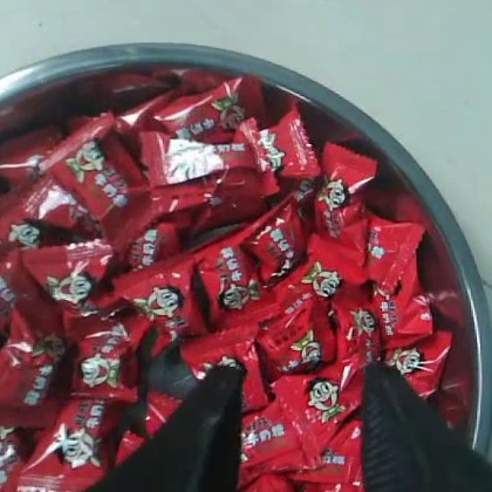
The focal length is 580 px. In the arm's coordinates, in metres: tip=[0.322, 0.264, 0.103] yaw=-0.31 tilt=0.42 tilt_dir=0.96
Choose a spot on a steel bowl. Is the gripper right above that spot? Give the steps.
Steel bowl: at (66, 86)
Where the gripper would land: (263, 345)
Offset right in the picture ≈ -0.073 m
Offset up in the picture ≈ 0.093 m
Picture right, in the arm's axes = (cos(yaw), sin(yaw)) = (cos(-0.31), sin(-0.31)) = (0.952, -0.305)
Picture up, in the arm's axes = (-sin(yaw), cos(yaw)) = (0.305, 0.952)
Move = offset right × picture right + offset up × picture up = -0.073 × (0.952, -0.305) + 0.093 × (0.305, 0.952) = (-0.041, 0.111) m
Goal = tip + move = (0.322, 0.264) + (-0.041, 0.111) = (0.281, 0.375) m
Length of the move = √((-0.041)² + 0.111²) = 0.118 m
Lined up (within 0.02 m)? 0.118 ≥ 0.02, so no
